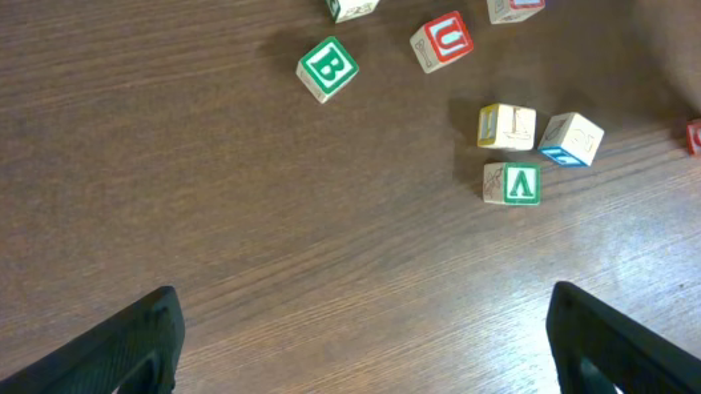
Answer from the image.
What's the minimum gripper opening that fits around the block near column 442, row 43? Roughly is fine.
4 cm
